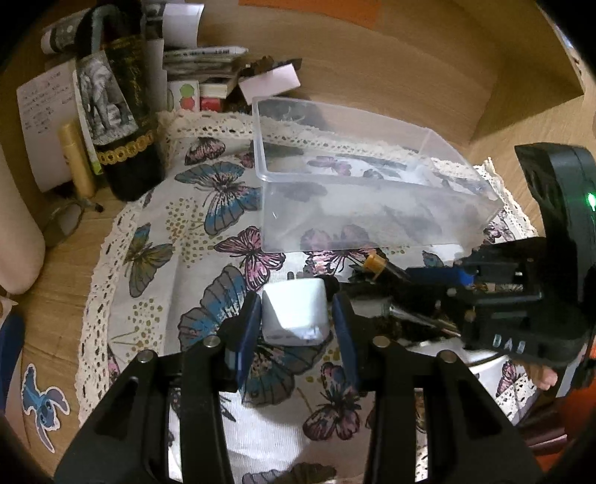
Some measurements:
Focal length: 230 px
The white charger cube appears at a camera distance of 0.099 meters.
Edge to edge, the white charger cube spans 0.032 meters.
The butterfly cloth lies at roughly 0.190 meters from the camera.
